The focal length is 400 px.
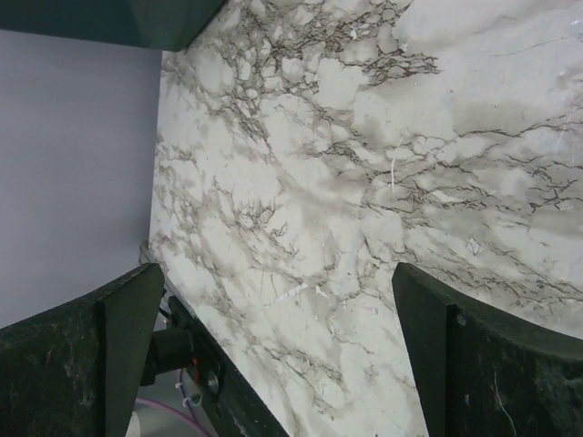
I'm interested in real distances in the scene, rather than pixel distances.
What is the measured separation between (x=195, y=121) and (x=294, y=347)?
1.150 ft

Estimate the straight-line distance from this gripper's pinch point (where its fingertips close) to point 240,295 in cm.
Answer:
35.4

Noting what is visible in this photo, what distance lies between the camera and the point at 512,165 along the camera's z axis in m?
0.23

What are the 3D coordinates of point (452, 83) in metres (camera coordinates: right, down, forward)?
(0.104, -0.087, 0.253)

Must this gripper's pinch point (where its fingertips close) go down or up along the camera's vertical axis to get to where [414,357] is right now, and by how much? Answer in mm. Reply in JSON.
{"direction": "down", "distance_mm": 25}

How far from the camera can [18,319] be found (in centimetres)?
72.4

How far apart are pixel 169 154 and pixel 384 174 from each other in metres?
0.46

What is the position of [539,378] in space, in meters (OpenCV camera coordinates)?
(0.040, 0.026, 0.062)

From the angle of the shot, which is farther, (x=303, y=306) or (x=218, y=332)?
(x=218, y=332)

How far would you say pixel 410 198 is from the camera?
0.928 ft

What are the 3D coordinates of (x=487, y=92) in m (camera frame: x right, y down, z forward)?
(0.118, -0.076, 0.235)

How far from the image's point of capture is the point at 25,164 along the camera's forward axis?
64.6cm

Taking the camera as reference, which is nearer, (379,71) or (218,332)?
(379,71)

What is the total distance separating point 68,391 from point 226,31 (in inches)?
19.06

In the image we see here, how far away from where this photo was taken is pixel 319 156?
1.181 feet

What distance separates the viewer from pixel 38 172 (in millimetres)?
662

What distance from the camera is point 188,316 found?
2.062 ft

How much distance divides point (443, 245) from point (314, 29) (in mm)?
225

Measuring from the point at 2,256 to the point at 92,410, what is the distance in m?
0.73

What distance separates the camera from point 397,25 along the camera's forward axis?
0.28m

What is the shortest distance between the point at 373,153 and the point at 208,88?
1.024 feet

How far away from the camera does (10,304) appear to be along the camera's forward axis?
2.320ft

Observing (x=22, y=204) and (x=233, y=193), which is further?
(x=22, y=204)

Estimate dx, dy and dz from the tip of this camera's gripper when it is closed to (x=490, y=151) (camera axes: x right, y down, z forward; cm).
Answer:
(12.5, -5.9, 8.6)

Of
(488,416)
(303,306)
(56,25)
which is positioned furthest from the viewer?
(56,25)

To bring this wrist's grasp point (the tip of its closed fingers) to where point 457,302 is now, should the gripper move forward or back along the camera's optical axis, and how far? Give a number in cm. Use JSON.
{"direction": "back", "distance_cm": 5.0}

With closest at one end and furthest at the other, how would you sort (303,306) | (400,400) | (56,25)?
1. (400,400)
2. (303,306)
3. (56,25)
